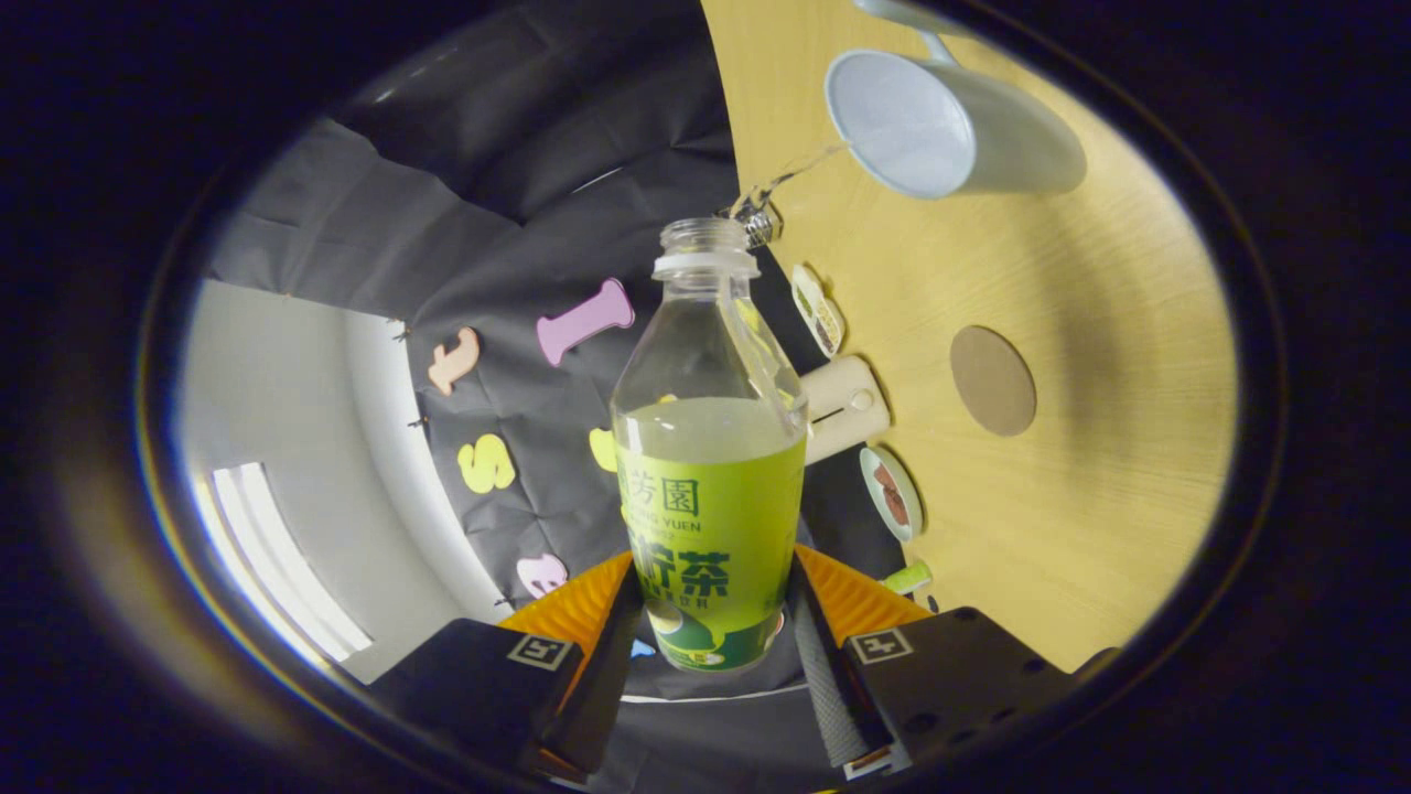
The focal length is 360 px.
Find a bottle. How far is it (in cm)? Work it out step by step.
Location: (708, 395)
Edges: (616, 454), (805, 435)
Size in pixels = sqrt((805 - 616)^2 + (454 - 435)^2) = 190 px
Actual size: about 5.2 cm
Depth = focal length * actual size / size in pixels = 360 * 5.2 / 190 = 9.9 cm
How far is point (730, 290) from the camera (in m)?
0.100
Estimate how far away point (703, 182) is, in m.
0.776
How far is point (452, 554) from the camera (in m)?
1.085
